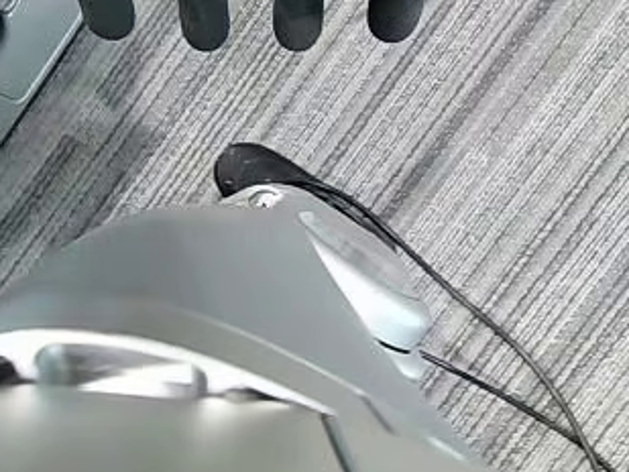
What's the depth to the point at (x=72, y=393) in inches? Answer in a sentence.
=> The point at (x=72, y=393) lies at roughly 3 inches from the camera.
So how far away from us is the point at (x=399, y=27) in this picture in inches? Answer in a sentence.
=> The range from the camera to the point at (x=399, y=27) is 7 inches.
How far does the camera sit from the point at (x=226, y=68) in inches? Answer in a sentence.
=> From where the picture was taken, the point at (x=226, y=68) is about 23 inches away.
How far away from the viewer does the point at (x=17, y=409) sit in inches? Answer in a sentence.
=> The photo places the point at (x=17, y=409) at a depth of 3 inches.
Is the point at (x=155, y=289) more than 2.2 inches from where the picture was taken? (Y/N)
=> Y
